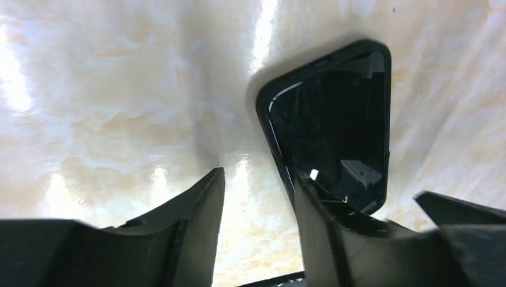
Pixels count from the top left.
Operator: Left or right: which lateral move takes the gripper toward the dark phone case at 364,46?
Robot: right
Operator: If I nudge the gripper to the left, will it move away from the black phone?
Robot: yep
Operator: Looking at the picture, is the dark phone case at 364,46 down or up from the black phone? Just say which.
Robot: up
